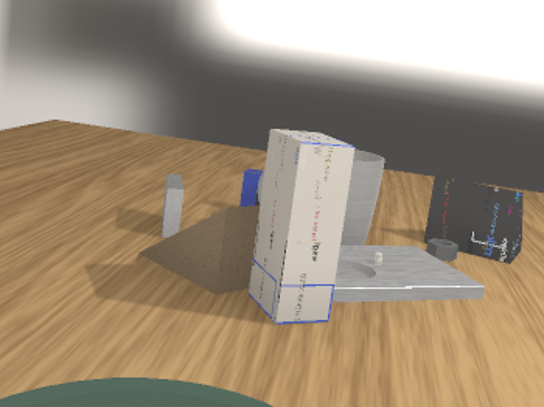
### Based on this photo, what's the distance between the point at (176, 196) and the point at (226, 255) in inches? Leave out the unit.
5

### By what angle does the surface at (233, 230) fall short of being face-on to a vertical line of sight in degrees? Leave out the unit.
90

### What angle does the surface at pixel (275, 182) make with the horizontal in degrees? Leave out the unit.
90

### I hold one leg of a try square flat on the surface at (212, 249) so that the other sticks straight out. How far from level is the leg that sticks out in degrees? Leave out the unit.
0

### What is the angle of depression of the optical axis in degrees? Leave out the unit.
13

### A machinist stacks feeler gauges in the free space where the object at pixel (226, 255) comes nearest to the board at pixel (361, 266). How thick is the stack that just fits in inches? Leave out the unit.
1

